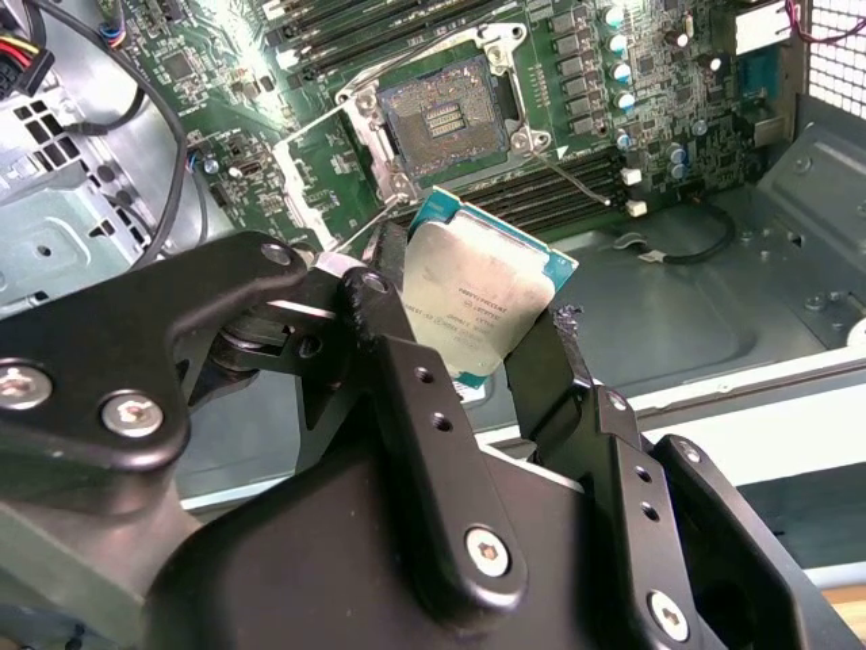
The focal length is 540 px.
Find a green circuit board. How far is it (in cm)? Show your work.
Pixel: (248, 71)
Endpoints: (184, 124), (734, 124)
Size in pixels = 734 - 184 = 550 px
Real size ≈ 30.0 cm
Distance = focal length * real size / size in pixels = 540 * 30.0 / 550 = 29.5 cm
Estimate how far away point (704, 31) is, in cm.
26.0
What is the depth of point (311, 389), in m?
0.11
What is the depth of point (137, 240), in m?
0.28
